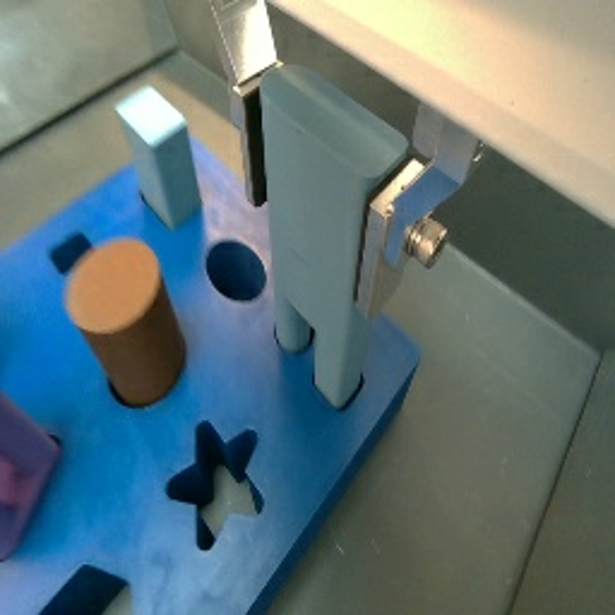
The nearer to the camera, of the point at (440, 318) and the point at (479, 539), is the point at (479, 539).
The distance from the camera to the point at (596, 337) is 26.2 centimetres.
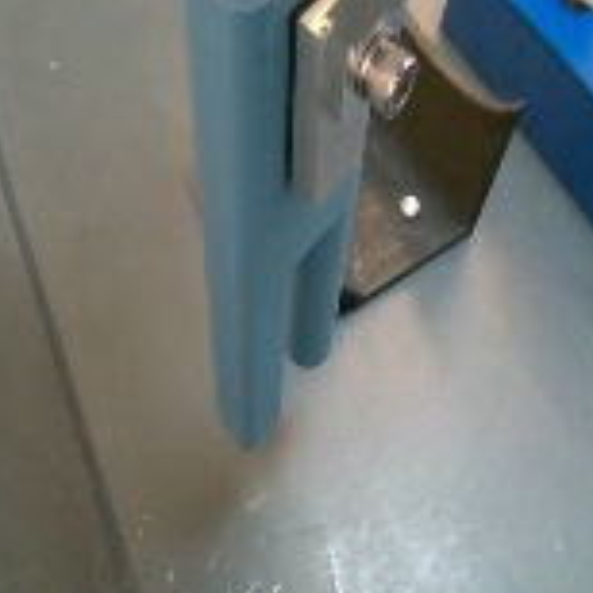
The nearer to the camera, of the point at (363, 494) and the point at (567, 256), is the point at (363, 494).
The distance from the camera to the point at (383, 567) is 26.5 centimetres.
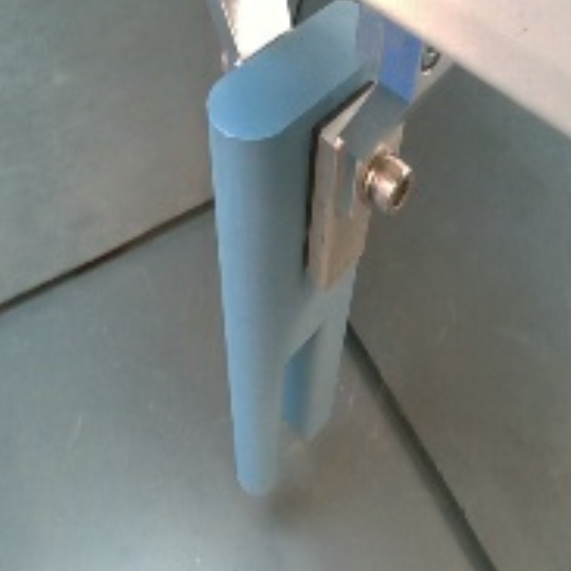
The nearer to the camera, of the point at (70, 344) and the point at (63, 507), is the point at (63, 507).
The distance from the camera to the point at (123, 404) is 30.1 centimetres.
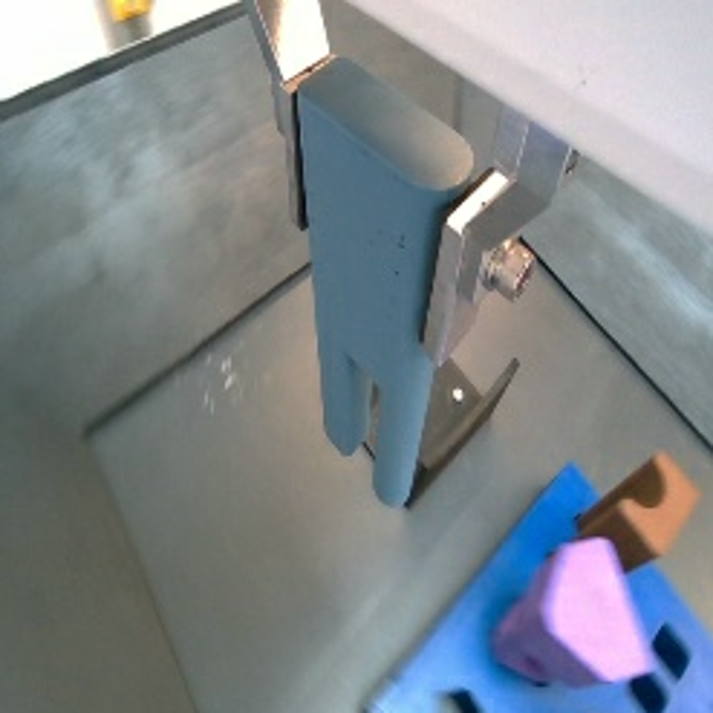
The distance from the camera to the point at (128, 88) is 40.7 centimetres.
